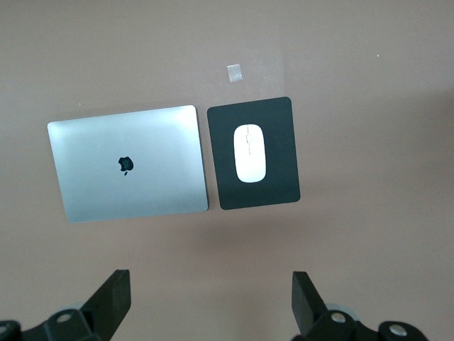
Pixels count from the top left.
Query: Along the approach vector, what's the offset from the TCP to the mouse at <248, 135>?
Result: around 38.7cm
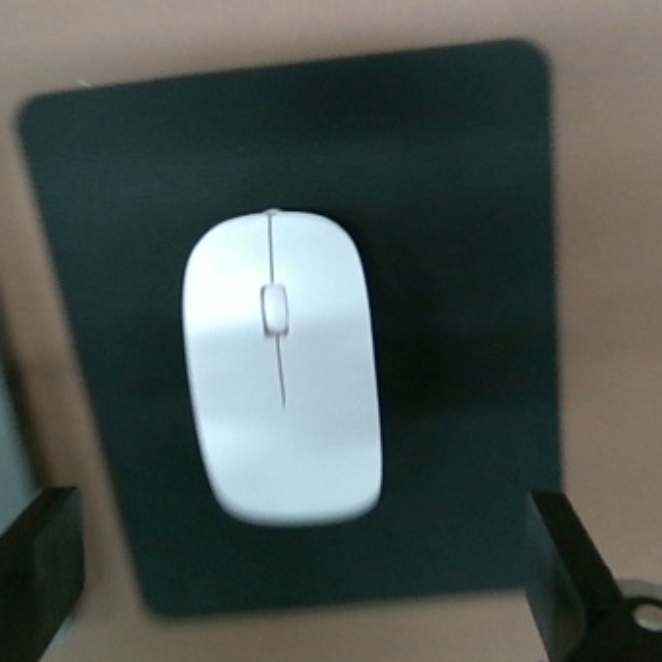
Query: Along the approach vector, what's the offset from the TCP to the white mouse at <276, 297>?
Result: around 8.5cm
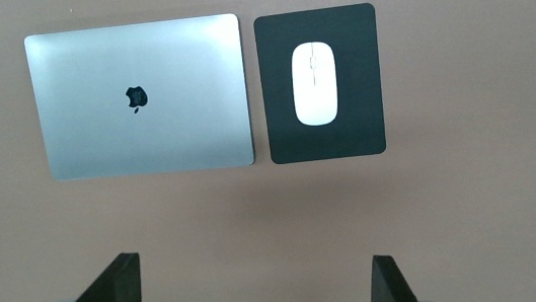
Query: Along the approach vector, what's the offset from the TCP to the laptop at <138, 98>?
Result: around 39.3cm
